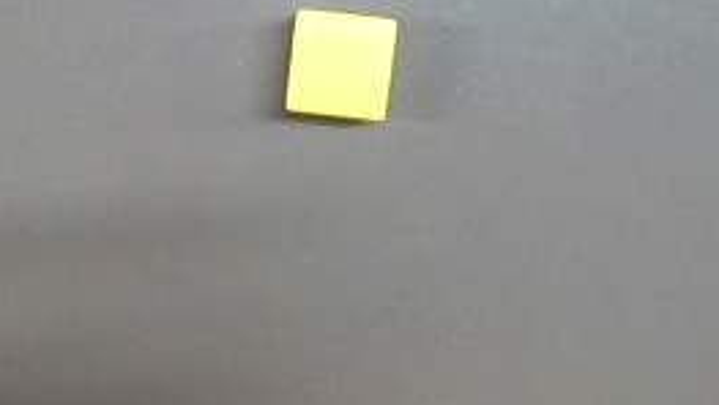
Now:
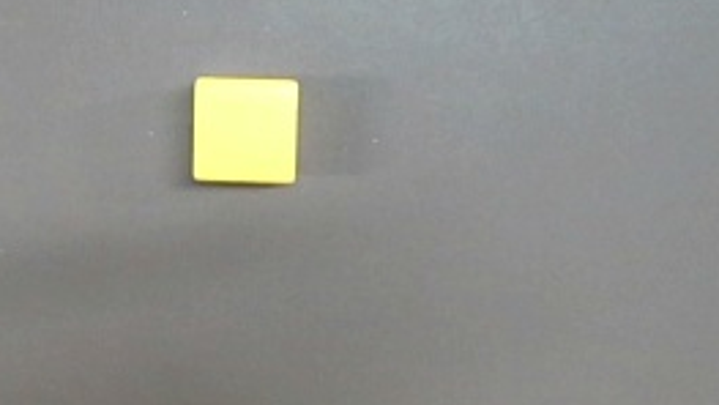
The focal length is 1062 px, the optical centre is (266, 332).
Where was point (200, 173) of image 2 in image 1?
[293, 104]
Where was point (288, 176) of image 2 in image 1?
[378, 114]
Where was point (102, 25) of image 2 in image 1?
out of view
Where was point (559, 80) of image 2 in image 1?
[643, 42]
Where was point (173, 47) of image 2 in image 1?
out of view
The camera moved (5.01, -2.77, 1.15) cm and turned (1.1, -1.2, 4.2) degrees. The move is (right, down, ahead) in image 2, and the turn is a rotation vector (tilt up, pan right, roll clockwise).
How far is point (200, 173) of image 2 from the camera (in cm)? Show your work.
In image 1: (293, 104)
Lens distortion: small
Without the rotation = (293, 104) rotated by (-1.1, 1.2, -4.2) degrees = (299, 123)
Disparity in x = 299 − 200 = 99 px
Pixels from centre = 299 − 266 = 33 px
Depth = (focal length × move right − pixels from centre × move ahead) / disparity = (1062 × 5.01 − 33 × 1.15) / 99 = (5320.62 − 37.95) / 99 = 5282.67 / 99 = 53.4 cm
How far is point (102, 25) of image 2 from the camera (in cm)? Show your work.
In image 1: out of view, so can't triangulate
Depth ≈ 55.1 cm
